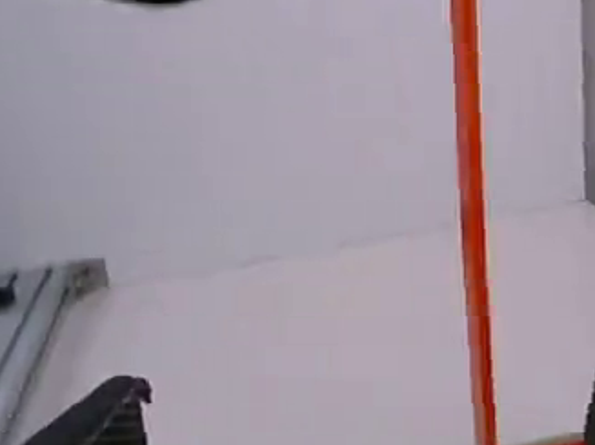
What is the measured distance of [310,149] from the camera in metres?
0.85

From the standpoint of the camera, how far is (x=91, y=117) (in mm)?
811

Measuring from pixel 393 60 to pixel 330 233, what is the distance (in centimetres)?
22.6

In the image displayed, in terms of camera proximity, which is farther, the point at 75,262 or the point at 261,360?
the point at 75,262

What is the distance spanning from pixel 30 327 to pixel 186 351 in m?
0.16

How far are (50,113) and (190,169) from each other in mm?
164

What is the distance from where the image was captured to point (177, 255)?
88.3 centimetres

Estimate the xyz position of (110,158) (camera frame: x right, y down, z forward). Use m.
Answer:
(-0.211, -0.074, 0.831)

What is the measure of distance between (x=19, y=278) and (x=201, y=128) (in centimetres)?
27.1

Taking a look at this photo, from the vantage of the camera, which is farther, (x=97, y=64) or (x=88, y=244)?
(x=88, y=244)

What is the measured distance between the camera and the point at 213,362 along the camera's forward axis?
0.71 m

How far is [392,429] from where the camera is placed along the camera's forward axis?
58.4 centimetres

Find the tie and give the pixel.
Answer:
[466, 124]

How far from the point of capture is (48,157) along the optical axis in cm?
82.5

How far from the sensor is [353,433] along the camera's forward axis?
1.932 ft

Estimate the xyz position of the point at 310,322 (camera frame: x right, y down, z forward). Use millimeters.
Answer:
(15, 101, 750)

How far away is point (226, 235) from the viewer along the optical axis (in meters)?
0.88

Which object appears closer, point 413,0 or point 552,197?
point 413,0
